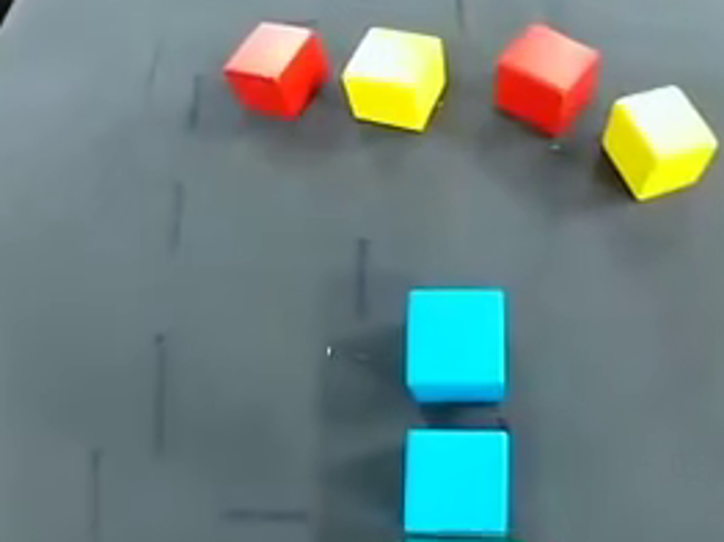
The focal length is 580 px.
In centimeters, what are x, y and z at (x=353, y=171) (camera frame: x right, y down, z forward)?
(-0.4, -4.1, 24.0)

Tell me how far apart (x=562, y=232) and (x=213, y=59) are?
0.654 feet

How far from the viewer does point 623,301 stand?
0.197m

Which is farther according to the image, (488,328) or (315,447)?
(315,447)

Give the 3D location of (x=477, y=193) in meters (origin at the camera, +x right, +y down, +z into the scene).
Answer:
(0.044, -0.031, 0.225)

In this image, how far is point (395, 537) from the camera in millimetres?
181

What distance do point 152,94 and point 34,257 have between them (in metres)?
0.101

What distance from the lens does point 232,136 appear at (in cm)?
26.2

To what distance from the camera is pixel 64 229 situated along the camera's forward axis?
10.47 inches

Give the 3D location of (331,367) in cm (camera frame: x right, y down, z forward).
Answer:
(-1.1, 3.5, 20.9)

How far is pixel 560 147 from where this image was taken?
0.228 meters

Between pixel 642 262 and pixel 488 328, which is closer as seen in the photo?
pixel 488 328

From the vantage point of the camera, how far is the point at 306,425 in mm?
203

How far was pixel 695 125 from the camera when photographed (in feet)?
0.616

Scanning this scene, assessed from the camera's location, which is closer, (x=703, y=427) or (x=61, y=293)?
(x=703, y=427)

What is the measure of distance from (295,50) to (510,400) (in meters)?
0.167

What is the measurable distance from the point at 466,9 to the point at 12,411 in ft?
0.945

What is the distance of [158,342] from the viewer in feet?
0.750

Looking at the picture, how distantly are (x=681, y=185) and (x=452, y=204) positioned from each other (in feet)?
0.309

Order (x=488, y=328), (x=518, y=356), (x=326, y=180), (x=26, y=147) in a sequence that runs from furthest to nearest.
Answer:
1. (x=26, y=147)
2. (x=326, y=180)
3. (x=518, y=356)
4. (x=488, y=328)

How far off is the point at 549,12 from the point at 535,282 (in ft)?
0.489

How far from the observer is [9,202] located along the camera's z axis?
28.6 cm

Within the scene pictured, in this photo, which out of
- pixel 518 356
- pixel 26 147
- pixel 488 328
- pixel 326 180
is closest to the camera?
pixel 488 328
